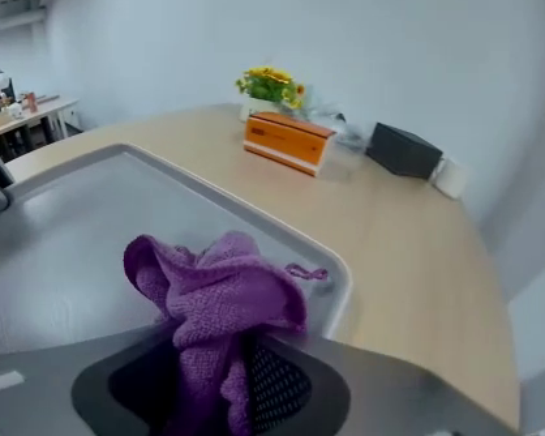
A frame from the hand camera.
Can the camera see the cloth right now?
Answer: Yes.
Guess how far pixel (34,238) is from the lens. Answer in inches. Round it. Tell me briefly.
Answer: Approximately 4 inches.
